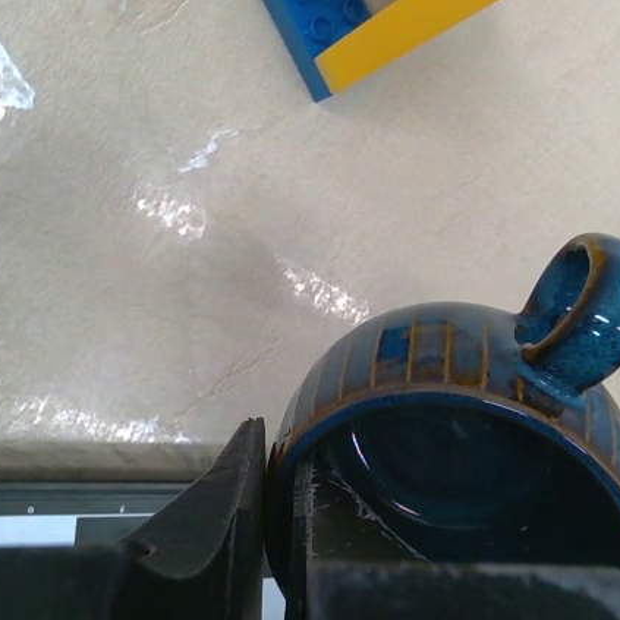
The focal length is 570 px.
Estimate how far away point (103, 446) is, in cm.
25.5
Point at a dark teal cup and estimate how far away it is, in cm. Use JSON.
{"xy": [513, 493], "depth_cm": 13.5}
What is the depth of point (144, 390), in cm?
25.6
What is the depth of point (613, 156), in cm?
31.4
